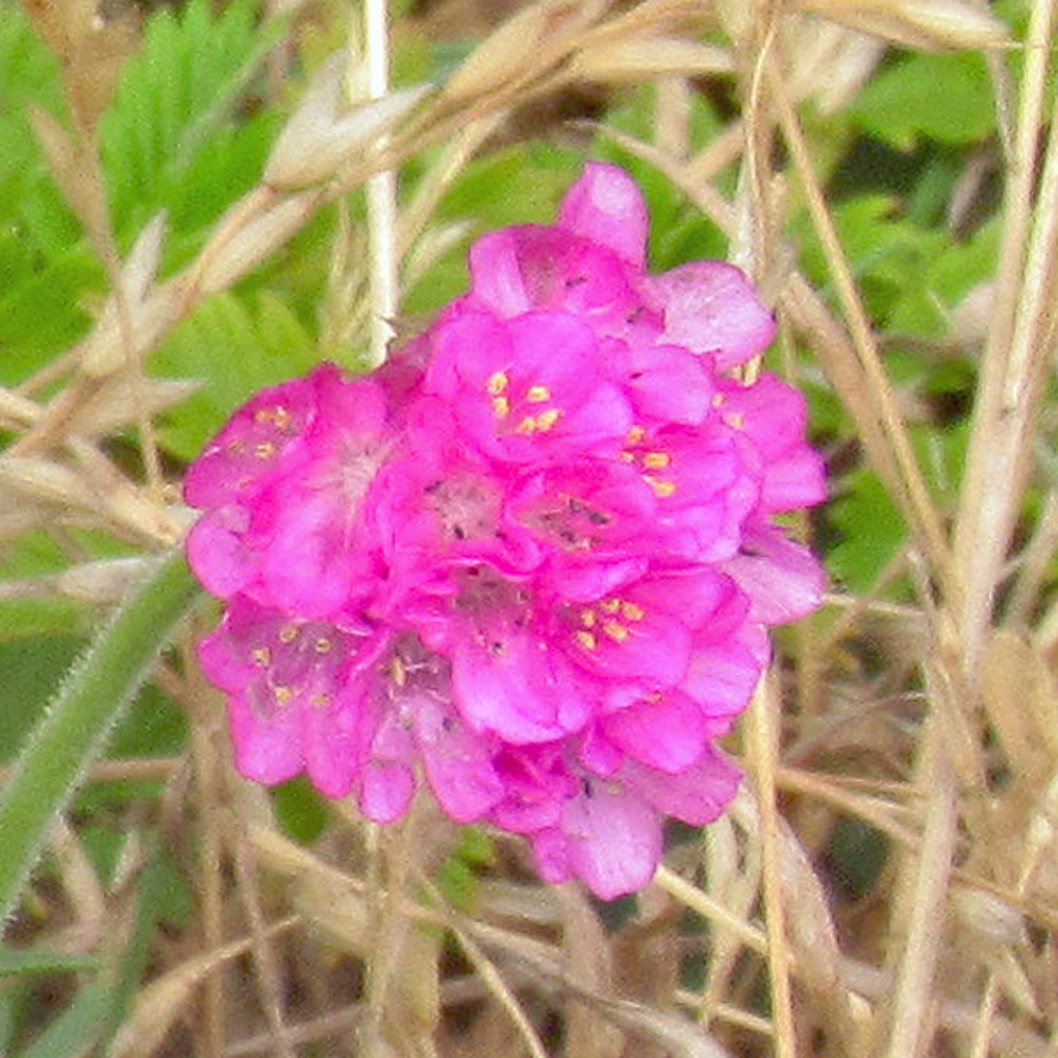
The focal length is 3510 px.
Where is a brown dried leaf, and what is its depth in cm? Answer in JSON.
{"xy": [810, 928], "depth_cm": 12.5}
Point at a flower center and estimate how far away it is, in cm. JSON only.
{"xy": [522, 404], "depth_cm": 10.6}
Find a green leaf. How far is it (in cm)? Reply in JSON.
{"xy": [230, 362], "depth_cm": 14.5}
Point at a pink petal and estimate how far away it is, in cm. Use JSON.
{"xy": [711, 311], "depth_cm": 11.4}
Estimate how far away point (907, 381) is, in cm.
16.5
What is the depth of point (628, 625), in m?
0.11
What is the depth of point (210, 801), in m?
0.13
